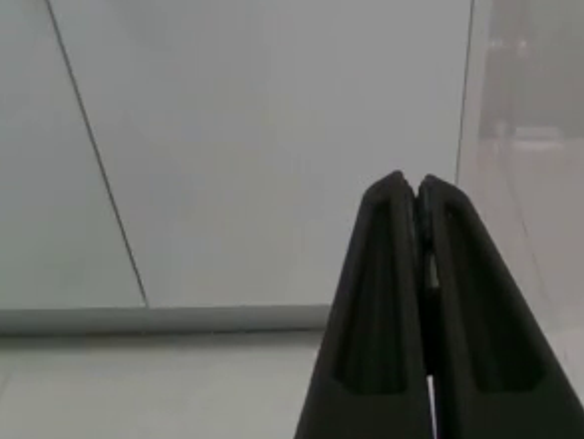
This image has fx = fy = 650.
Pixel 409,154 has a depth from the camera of 26 inches.
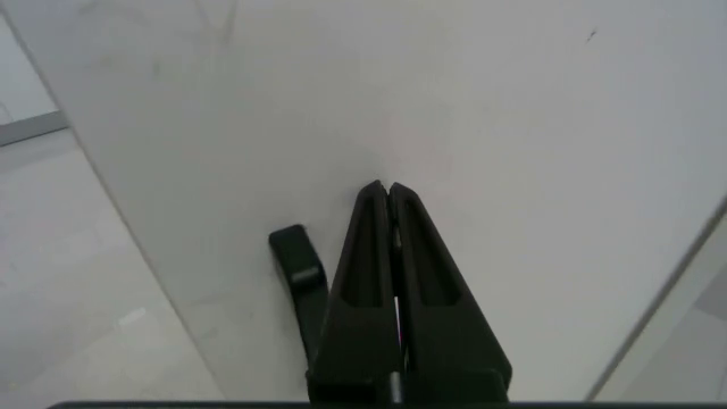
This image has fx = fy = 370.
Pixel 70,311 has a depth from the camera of 34 inches.
